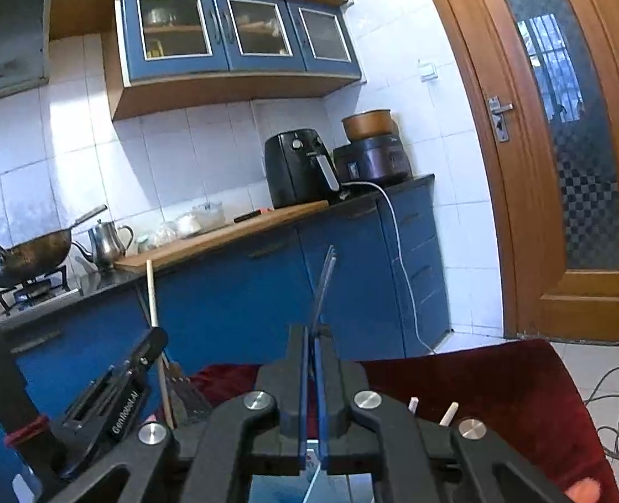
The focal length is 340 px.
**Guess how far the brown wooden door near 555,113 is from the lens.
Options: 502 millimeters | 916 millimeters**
916 millimeters

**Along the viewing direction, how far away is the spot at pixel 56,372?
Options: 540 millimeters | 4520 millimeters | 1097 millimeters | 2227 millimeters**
540 millimeters

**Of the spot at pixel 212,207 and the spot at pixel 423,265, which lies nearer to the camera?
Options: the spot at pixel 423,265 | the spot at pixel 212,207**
the spot at pixel 212,207

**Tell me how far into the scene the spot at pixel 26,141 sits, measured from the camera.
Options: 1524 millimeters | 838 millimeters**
838 millimeters

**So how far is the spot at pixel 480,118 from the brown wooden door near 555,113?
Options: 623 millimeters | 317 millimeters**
317 millimeters

